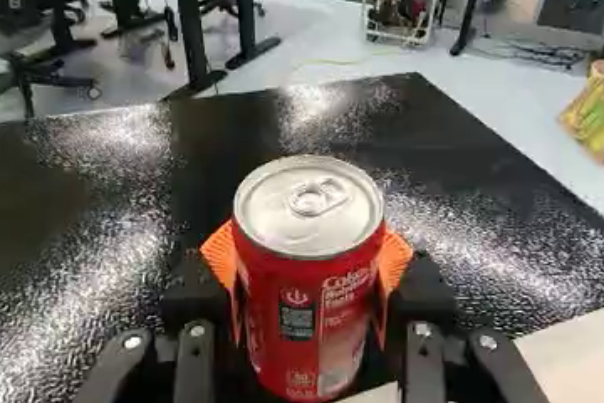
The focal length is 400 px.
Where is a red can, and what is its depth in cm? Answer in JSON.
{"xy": [309, 212], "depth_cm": 14.7}
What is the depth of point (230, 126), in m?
0.403
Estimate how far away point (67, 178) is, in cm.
33.0
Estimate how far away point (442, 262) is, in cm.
27.0
